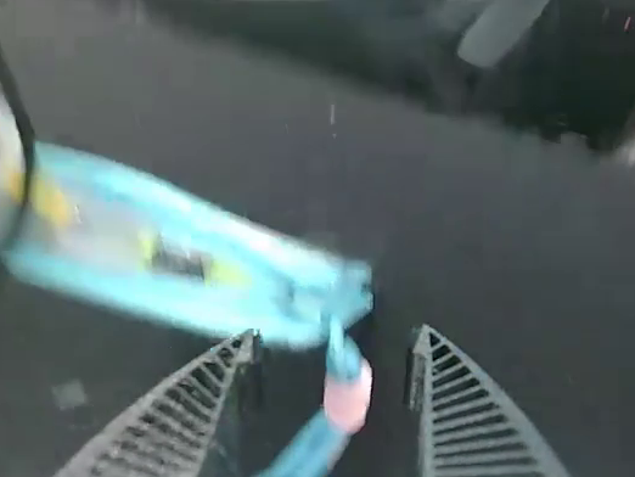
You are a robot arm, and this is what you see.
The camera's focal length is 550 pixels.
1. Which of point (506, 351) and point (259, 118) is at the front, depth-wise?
Point (506, 351).
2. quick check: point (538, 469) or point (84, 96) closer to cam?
Point (538, 469).
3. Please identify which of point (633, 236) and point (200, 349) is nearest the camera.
Point (200, 349).
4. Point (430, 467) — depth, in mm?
86 millimetres.
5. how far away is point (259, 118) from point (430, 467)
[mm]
379 millimetres.
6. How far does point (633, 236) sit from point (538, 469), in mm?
320 millimetres.
